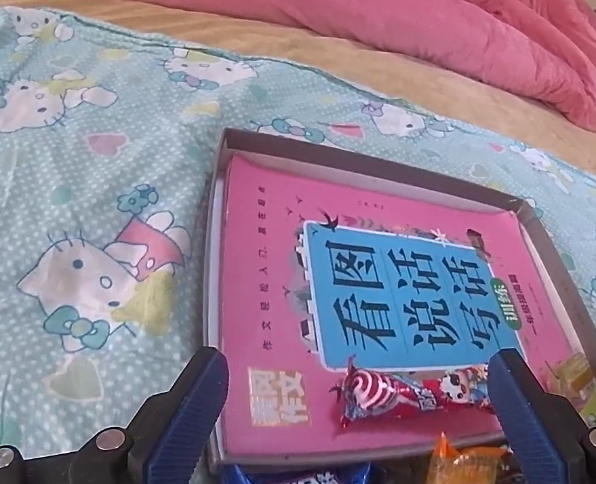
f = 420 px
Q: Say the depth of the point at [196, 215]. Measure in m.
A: Approximately 0.263 m.
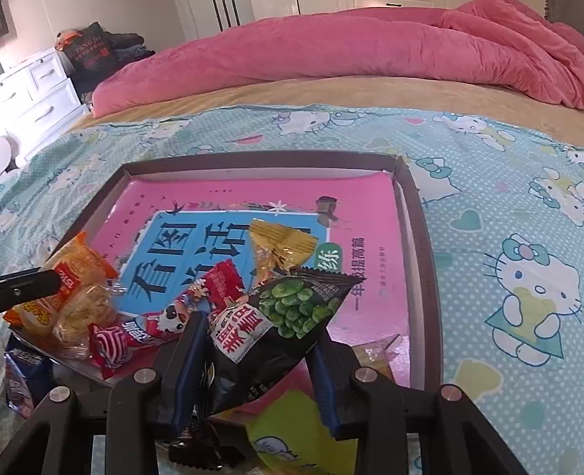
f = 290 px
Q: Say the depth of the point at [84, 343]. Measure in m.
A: Approximately 0.151 m.
